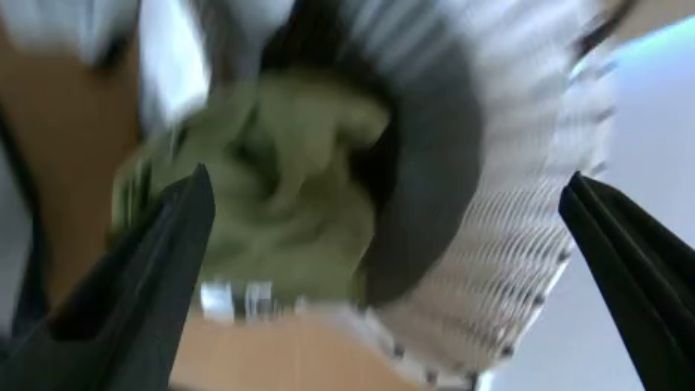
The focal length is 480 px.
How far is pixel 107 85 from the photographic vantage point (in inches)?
24.68

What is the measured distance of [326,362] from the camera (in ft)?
2.386

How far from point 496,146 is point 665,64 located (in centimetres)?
42.5

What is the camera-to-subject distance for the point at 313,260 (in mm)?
258

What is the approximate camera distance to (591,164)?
393 millimetres

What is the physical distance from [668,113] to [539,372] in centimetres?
41.5

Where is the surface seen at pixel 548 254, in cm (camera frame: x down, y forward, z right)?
(4.8, 38.5, 16.1)

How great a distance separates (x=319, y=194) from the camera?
0.258 meters

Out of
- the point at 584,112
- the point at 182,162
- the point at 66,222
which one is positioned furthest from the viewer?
the point at 66,222

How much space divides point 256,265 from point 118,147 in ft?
1.515

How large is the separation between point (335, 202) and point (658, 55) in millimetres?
658

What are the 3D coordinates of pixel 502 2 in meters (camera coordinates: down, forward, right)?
(-0.165, 0.417, 0.132)

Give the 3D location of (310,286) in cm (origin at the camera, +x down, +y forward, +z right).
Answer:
(4.9, 26.4, -2.0)

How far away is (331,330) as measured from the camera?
75.5cm

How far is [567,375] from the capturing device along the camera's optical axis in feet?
2.225

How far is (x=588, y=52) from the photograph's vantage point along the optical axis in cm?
38.8

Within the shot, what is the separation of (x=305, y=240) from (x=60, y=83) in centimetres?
51.1

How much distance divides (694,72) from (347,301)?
2.093ft

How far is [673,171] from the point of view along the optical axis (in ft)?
2.108

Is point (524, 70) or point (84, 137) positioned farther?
point (84, 137)

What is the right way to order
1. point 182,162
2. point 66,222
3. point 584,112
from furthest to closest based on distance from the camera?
1. point 66,222
2. point 584,112
3. point 182,162

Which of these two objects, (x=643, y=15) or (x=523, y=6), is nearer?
(x=523, y=6)

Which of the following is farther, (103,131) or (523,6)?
(103,131)
